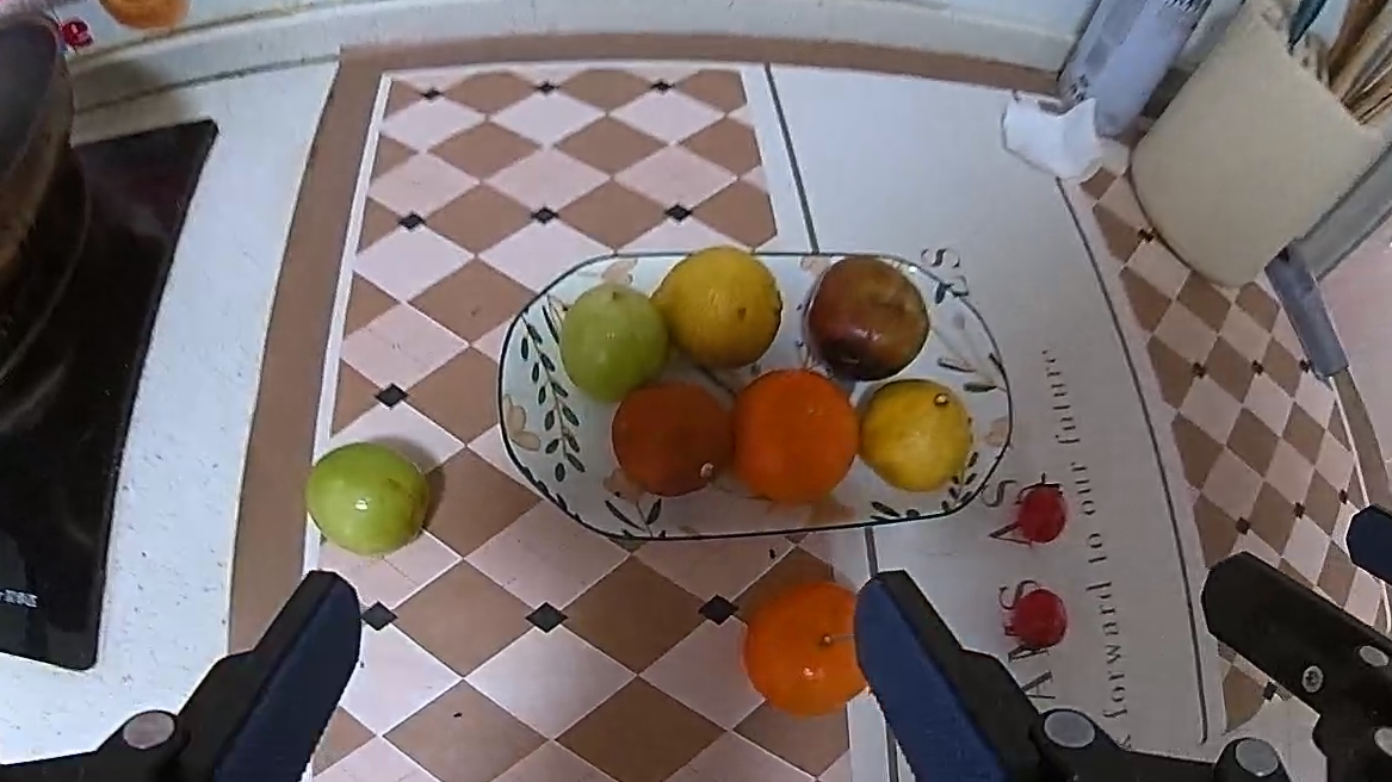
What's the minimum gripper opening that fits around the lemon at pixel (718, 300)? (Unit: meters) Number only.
0.06
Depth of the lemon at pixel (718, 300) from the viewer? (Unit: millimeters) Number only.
345
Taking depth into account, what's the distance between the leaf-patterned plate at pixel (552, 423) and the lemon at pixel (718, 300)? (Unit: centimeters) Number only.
10
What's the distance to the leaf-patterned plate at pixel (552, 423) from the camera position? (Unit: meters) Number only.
0.37
